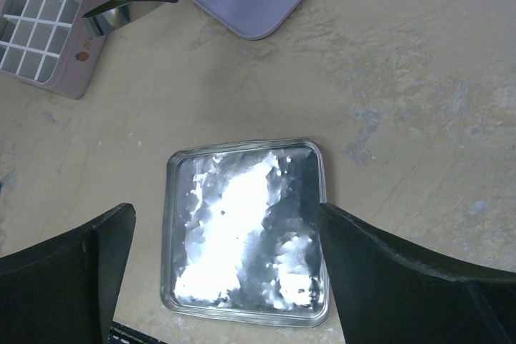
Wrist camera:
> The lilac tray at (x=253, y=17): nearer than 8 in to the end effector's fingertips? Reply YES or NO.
NO
